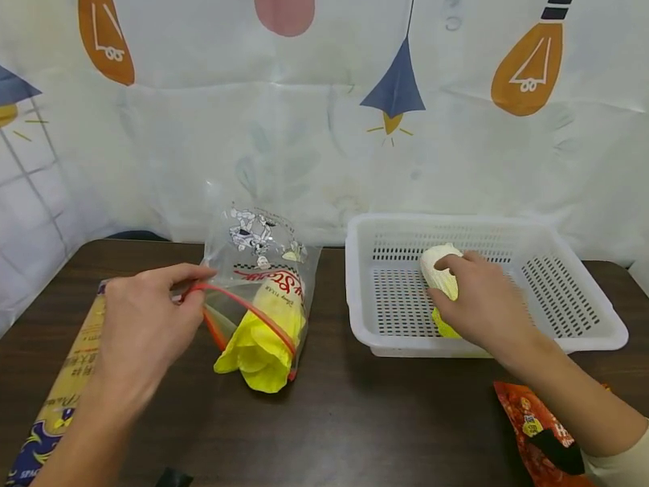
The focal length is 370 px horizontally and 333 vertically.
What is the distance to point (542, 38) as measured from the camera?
413 millimetres

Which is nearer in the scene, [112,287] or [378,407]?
[112,287]

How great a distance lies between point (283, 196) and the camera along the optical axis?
0.651 metres

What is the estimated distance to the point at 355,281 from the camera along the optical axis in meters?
0.501

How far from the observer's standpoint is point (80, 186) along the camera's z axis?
63.5cm

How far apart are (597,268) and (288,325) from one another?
0.623m

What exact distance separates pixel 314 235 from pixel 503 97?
1.277 feet

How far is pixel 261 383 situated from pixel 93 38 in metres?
0.526

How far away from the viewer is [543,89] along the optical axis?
18.40 inches

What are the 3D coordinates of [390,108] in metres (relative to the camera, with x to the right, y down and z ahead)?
(0.089, -0.201, 0.485)

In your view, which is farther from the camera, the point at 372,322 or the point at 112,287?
the point at 372,322

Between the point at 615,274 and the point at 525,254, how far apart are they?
208 mm

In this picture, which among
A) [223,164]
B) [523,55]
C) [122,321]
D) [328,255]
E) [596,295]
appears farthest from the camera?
[328,255]

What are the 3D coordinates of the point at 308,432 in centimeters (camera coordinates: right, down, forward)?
(-1.8, 24.8, 45.2)

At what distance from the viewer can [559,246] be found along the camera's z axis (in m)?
0.562

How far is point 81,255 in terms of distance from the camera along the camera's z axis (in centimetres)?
69.6

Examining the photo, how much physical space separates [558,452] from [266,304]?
1.203 feet

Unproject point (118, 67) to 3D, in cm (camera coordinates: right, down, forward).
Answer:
(-26.7, -25.5, 49.5)

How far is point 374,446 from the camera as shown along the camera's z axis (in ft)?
1.434

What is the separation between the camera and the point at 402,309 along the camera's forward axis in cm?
59.0

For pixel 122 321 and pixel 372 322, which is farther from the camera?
pixel 372 322

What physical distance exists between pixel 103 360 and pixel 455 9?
0.548 m

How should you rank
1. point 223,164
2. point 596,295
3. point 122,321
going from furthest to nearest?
point 223,164 → point 596,295 → point 122,321
